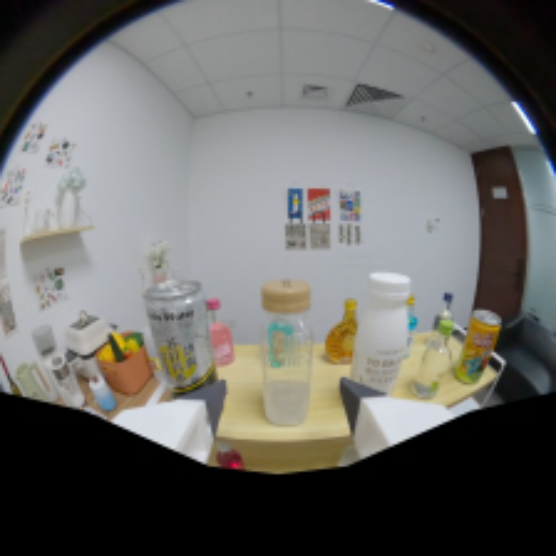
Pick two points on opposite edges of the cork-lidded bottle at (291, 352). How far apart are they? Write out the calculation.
Actual span ~ 3.8 cm
Edges: (265, 354), (312, 352)
Span in the image = sqrt((312 - 265)**2 + (354 - 352)**2) = 47 px
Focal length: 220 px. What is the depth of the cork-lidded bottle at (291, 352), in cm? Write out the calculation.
Depth = focal length * actual span / span in the image = 220 * 3.8 / 47 = 17.8 cm
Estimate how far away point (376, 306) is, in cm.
17.1
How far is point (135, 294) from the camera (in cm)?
114.2
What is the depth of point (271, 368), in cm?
16.9
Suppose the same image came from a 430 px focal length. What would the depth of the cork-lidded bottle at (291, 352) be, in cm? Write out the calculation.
Depth = focal length * actual span / span in the image = 430 * 3.8 / 47 = 34.8 cm
